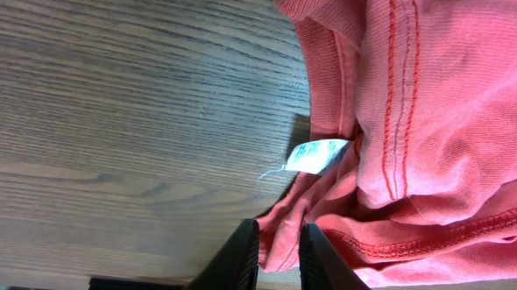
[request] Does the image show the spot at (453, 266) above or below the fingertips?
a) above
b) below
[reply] b
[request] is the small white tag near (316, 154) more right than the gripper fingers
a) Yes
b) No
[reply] a
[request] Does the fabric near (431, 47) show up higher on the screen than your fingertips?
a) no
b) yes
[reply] b
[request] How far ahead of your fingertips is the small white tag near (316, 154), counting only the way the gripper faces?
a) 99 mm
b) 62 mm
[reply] b
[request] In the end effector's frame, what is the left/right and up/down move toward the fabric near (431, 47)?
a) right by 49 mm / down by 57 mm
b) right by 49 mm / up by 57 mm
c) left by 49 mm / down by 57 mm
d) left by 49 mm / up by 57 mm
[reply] b
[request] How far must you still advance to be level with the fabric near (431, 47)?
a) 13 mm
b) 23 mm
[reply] b
